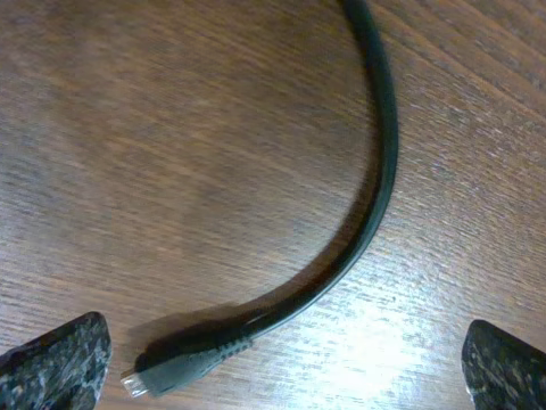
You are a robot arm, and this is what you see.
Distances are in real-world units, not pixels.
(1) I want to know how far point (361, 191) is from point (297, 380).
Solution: 82 mm.
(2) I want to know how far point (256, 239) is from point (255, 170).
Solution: 23 mm.
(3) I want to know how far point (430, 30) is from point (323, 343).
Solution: 112 mm.
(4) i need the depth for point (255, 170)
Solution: 112 mm.
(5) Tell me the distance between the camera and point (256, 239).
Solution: 121 mm.
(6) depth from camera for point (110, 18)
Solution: 94 mm.
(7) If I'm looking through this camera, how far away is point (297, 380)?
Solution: 146 mm.
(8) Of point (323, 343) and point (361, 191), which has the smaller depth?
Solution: Point (361, 191).
